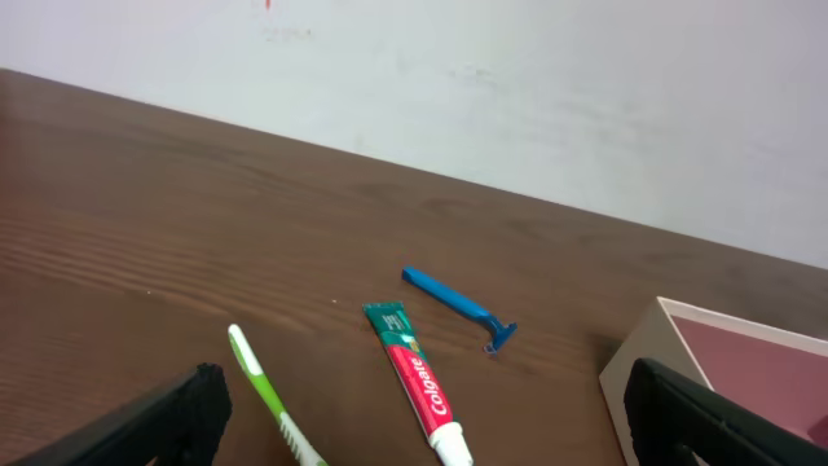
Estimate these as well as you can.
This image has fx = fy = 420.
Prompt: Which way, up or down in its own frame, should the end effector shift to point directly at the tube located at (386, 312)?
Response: It's down in the gripper's frame.

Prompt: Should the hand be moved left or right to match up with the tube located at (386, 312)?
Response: Left!

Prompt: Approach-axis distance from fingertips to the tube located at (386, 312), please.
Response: About 20.2cm along the axis.

